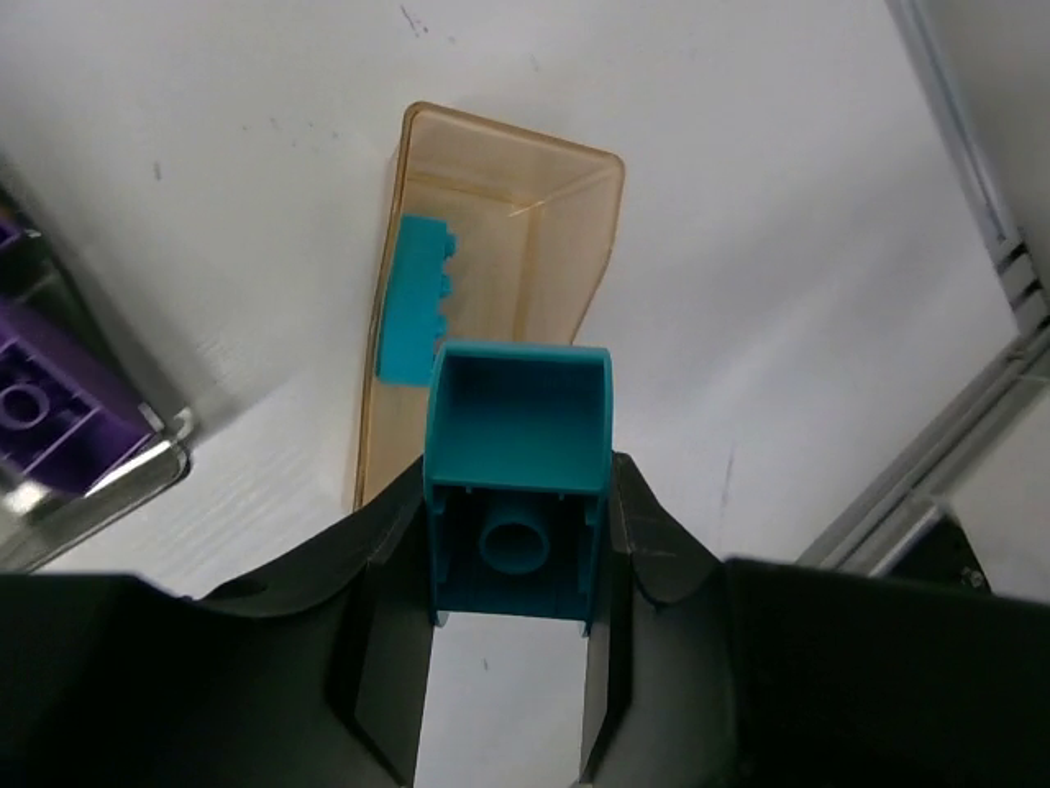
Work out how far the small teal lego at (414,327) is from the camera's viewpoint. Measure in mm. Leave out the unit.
241
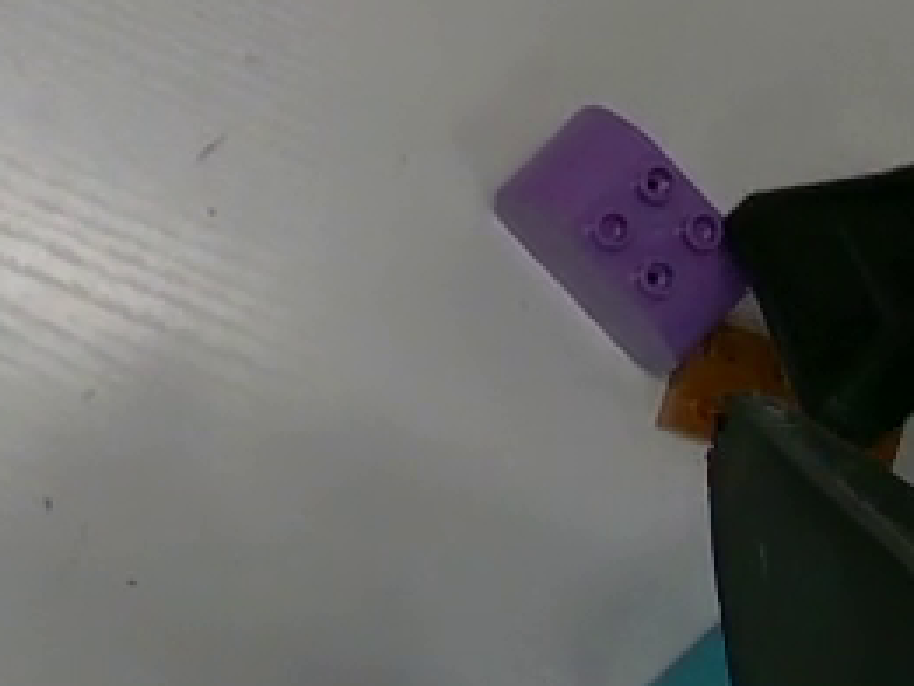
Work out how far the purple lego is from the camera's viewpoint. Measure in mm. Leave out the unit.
326
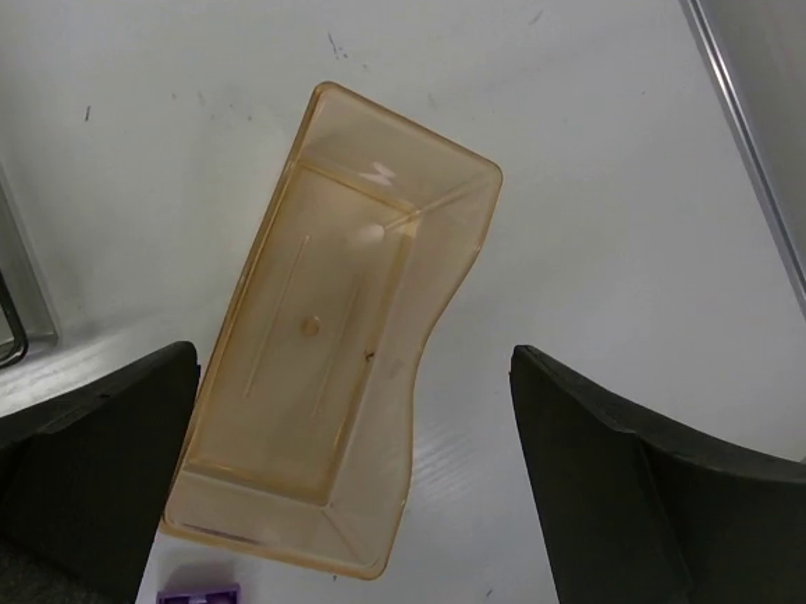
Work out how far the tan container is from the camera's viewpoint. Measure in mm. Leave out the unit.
243
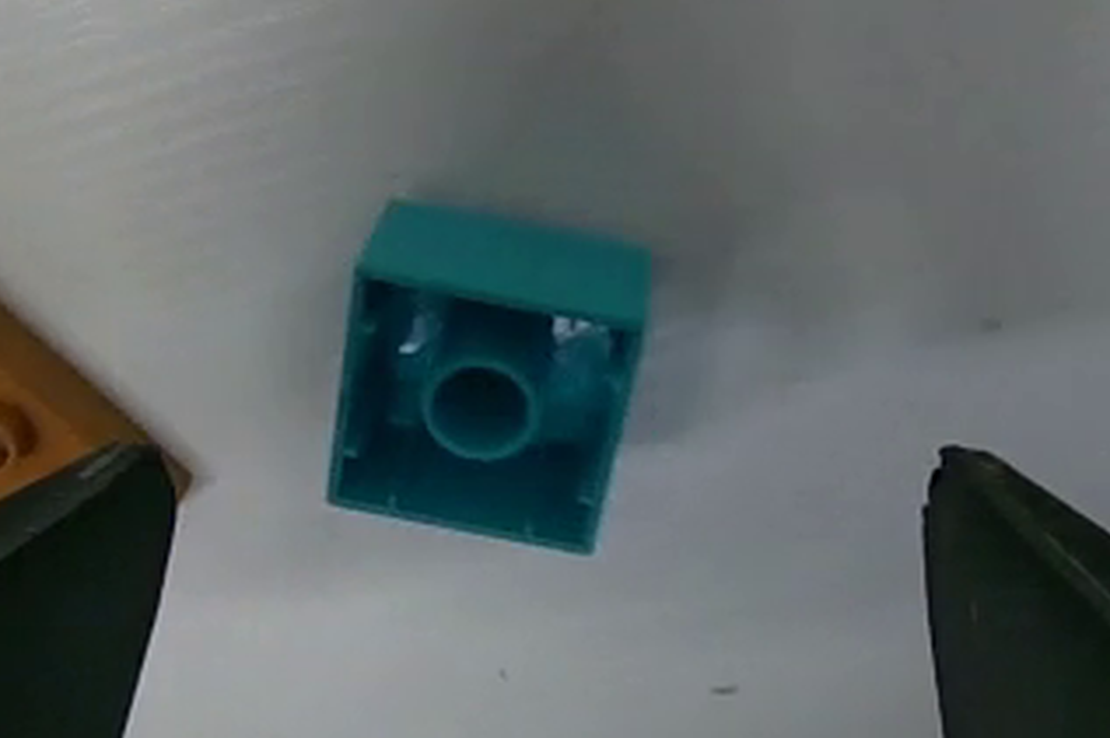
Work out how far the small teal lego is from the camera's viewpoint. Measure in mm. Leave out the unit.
151
